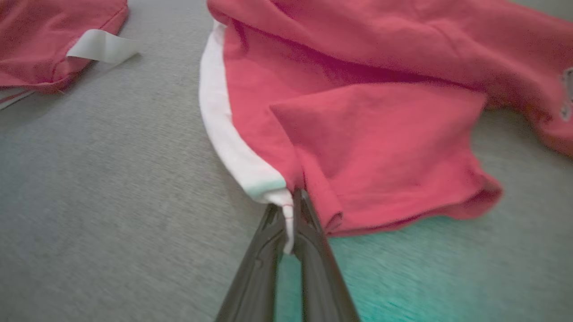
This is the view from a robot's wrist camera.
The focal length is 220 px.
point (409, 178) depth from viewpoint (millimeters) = 107
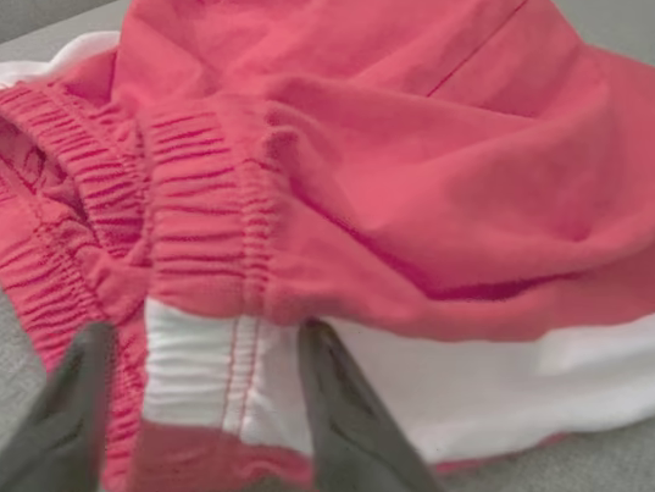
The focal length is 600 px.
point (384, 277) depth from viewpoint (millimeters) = 111
